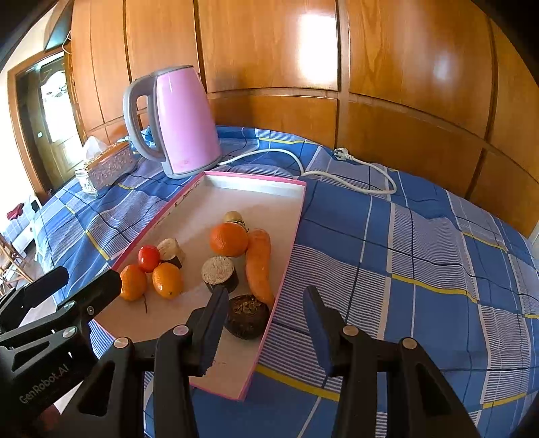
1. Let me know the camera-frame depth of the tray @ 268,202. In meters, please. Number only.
0.318
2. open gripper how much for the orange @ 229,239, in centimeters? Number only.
3.9
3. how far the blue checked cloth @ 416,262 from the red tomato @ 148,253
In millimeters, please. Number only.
333
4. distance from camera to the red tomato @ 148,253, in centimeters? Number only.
19.6
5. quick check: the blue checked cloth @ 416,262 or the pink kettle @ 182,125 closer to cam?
blue checked cloth
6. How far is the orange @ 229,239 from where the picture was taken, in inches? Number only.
7.9
